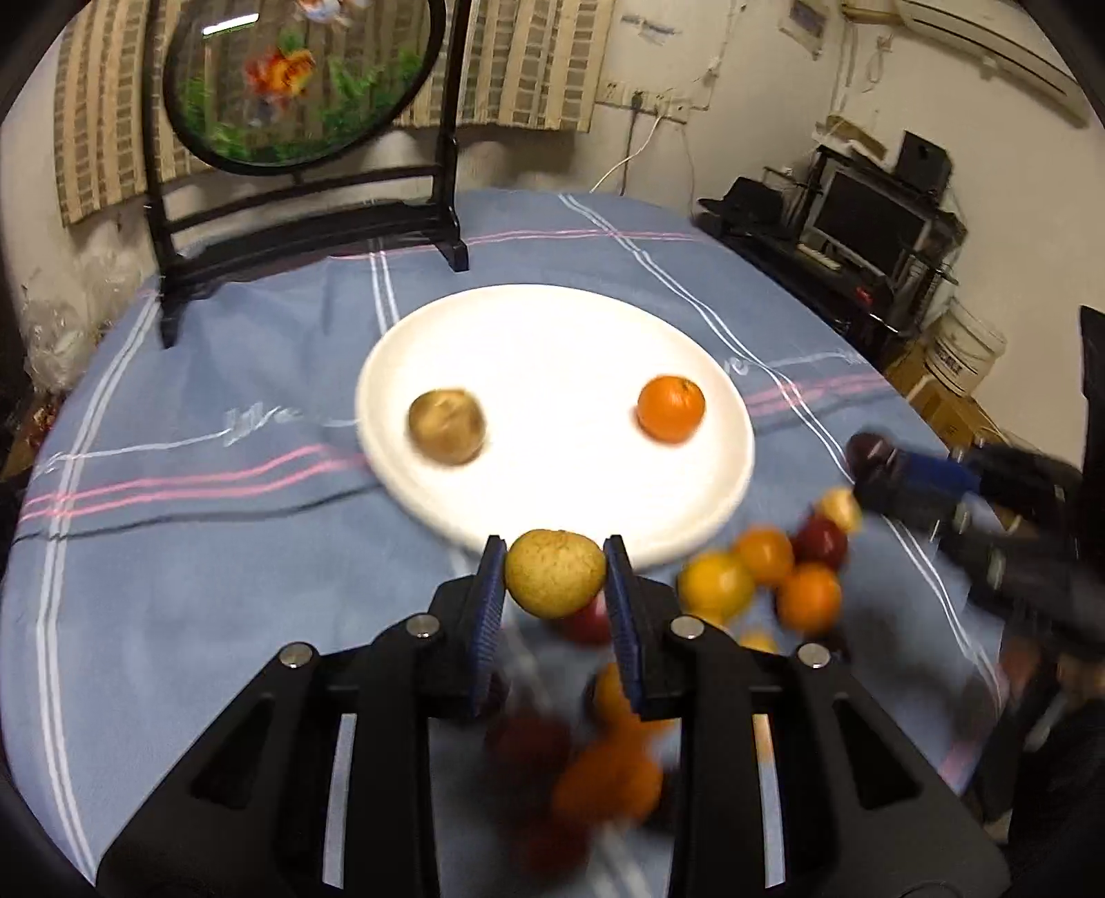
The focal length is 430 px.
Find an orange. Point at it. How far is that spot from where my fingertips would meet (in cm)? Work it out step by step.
Where the fingertips would meet: pixel (551, 548), depth ≈ 13.1 cm
Orange: pixel (670, 408), depth ≈ 25.9 cm
Forward = object depth - fingertip depth = 25.9 - 13.1 = 12.8 cm
Right of the fingertips ≈ 7.5 cm
Down from the fingertips ≈ -5.3 cm
Straight-line distance = √(forward² + right² + down²) = √(12.8² + 7.5² + (-5.3)²) = 15.8 cm
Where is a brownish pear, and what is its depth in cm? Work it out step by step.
Location: (447, 427)
Opposite edges: (407, 427), (485, 427)
Size in the image = 485 - 407 = 78 px
True size ≈ 4.3 cm
Distance = focal length · true size / size in the image = 430 · 4.3 / 78 = 23.7 cm
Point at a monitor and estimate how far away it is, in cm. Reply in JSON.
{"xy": [864, 215], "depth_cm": 104.7}
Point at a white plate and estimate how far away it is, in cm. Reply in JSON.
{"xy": [553, 346], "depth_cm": 33.5}
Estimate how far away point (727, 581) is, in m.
0.19
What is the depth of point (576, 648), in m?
0.18
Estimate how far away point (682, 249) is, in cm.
53.3
